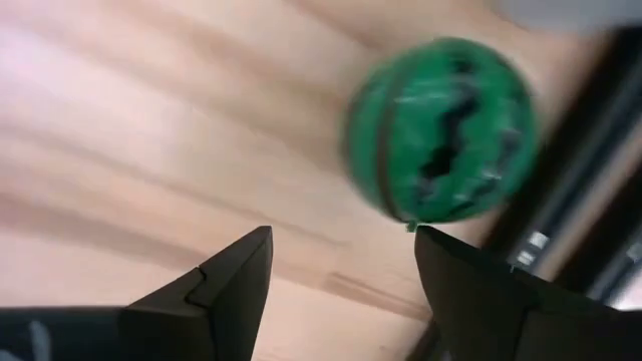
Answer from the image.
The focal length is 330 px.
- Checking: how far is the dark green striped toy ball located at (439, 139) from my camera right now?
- Approximately 9.5 centimeters.
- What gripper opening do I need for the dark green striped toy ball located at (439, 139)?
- Approximately 6.2 centimeters.
